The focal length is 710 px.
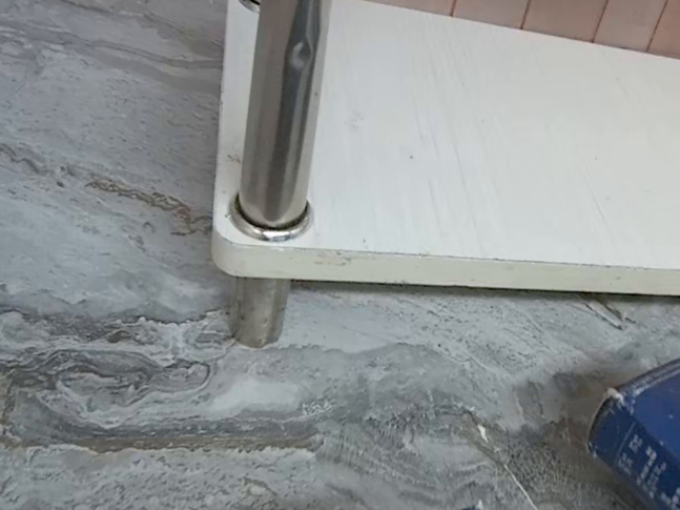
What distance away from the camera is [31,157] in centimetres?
38.2

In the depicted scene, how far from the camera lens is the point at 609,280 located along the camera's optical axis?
11.81 inches

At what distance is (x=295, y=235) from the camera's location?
277 mm

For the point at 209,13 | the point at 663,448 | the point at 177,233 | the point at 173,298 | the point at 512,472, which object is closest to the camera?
the point at 663,448

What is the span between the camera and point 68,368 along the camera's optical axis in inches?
12.02

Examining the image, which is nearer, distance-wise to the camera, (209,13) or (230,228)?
(230,228)

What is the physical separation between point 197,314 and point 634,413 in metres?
0.190

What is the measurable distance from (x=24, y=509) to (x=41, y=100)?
21.8 cm

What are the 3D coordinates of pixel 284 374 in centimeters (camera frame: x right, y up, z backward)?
(-2.0, -4.7, -31.5)

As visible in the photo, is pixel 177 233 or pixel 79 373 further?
pixel 177 233

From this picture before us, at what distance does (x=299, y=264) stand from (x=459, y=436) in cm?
10.0

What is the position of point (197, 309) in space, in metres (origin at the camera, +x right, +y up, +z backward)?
(-0.058, -0.022, -0.332)

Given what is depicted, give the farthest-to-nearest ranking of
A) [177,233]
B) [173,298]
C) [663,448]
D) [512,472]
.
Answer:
[177,233] > [173,298] > [512,472] > [663,448]

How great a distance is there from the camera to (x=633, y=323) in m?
0.365

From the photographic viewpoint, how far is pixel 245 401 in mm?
305

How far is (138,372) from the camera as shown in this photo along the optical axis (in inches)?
12.12

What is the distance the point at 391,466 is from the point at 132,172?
195 millimetres

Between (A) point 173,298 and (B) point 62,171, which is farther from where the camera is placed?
(B) point 62,171

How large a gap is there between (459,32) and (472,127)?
9.2cm

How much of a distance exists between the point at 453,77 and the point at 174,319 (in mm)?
181

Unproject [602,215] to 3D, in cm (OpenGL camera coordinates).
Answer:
(12.5, 1.7, -31.7)

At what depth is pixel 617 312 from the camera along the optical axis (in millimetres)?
368

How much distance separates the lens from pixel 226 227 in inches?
10.82
